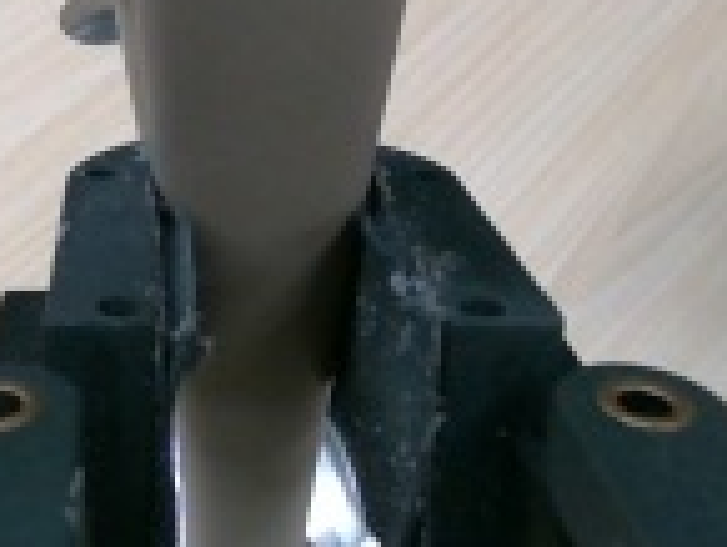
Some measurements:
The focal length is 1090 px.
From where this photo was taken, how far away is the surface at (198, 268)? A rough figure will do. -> 4 inches
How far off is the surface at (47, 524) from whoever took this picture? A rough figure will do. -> 2 inches
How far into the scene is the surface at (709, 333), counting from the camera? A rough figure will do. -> 17 inches
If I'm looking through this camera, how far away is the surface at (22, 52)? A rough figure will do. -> 20 inches
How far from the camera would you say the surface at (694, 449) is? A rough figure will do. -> 3 inches
